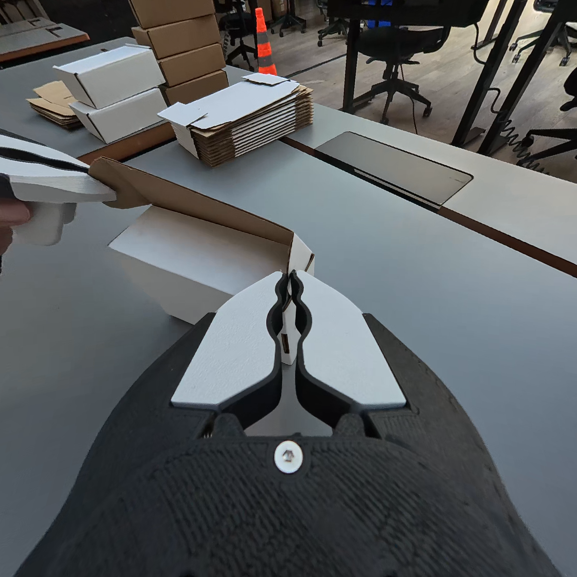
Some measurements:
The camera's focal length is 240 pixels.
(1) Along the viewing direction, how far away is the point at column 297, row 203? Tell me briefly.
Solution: 373 mm, roughly.
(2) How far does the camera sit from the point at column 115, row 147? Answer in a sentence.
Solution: It's 498 mm away.
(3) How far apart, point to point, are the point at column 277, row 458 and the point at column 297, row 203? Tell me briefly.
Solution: About 364 mm apart.
